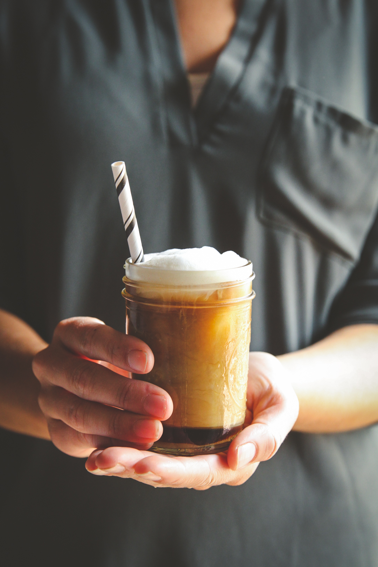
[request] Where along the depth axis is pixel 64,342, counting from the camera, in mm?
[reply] Estimated at 381 mm.
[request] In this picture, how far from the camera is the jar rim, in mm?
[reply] Estimated at 339 mm.
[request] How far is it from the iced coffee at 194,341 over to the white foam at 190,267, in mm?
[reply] Close to 40 mm.
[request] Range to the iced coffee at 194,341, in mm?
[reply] Depth: 348 mm.
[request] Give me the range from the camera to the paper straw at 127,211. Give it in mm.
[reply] The camera is 356 mm from the paper straw at 127,211.
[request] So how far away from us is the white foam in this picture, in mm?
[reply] I'd estimate 342 mm.
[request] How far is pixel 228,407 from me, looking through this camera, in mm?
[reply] Roughly 365 mm from the viewpoint.
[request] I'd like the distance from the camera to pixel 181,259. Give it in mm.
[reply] That's 343 mm.
